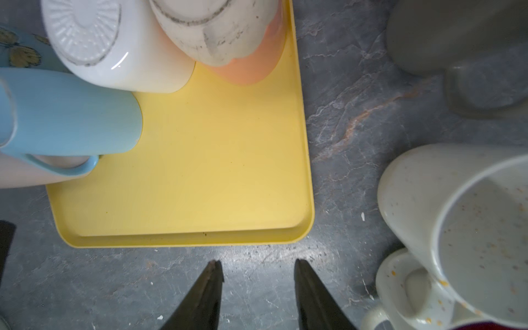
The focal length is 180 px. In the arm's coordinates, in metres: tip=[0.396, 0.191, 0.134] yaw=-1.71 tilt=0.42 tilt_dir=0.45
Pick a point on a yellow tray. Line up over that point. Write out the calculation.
Yellow tray: at (211, 182)
Going straight down, the gripper lands at: (281, 197)
Error right in the image ≈ -0.086 m
Error up in the image ≈ 0.012 m
Image right, in the arm's axes = (cos(yaw), sin(yaw)) = (cos(-1.71), sin(-1.71)) = (-0.139, -0.990)
Image up, in the arm's axes = (-sin(yaw), cos(yaw)) = (0.990, -0.139)
Move = error right × image right + error up × image up = -0.086 × (-0.139, -0.990) + 0.012 × (0.990, -0.139) = (0.024, 0.083) m
Goal = tip + move = (0.396, 0.191) + (0.024, 0.083) = (0.420, 0.274) m
Distance to move = √(0.024² + 0.083²) = 0.086 m
Lined up before moving (within 0.02 m)? 0.086 ≥ 0.02, so no
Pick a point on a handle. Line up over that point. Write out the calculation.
Handle: at (451, 83)
Going straight down, the gripper lands at: (281, 197)
Error right in the image ≈ 0.129 m
Error up in the image ≈ 0.101 m
Image right, in the arm's axes = (cos(yaw), sin(yaw)) = (cos(-1.71), sin(-1.71)) = (-0.139, -0.990)
Image up, in the arm's axes = (-sin(yaw), cos(yaw)) = (0.990, -0.139)
Move = error right × image right + error up × image up = 0.129 × (-0.139, -0.990) + 0.101 × (0.990, -0.139) = (0.082, -0.142) m
Goal = tip + move = (0.396, 0.191) + (0.082, -0.142) = (0.478, 0.049) m
Distance to move = √(0.082² + (-0.142)²) = 0.164 m
Lined up before moving (within 0.02 m)? 0.164 ≥ 0.02, so no
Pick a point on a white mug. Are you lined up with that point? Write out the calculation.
White mug: at (110, 43)
Going straight down, the gripper lands at: (281, 197)
Error right in the image ≈ -0.113 m
Error up in the image ≈ 0.126 m
Image right, in the arm's axes = (cos(yaw), sin(yaw)) = (cos(-1.71), sin(-1.71)) = (-0.139, -0.990)
Image up, in the arm's axes = (-sin(yaw), cos(yaw)) = (0.990, -0.139)
Move = error right × image right + error up × image up = -0.113 × (-0.139, -0.990) + 0.126 × (0.990, -0.139) = (0.140, 0.094) m
Goal = tip + move = (0.396, 0.191) + (0.140, 0.094) = (0.536, 0.285) m
Distance to move = √(0.140² + 0.094²) = 0.169 m
Lined up (within 0.02 m)? 0.169 ≥ 0.02, so no
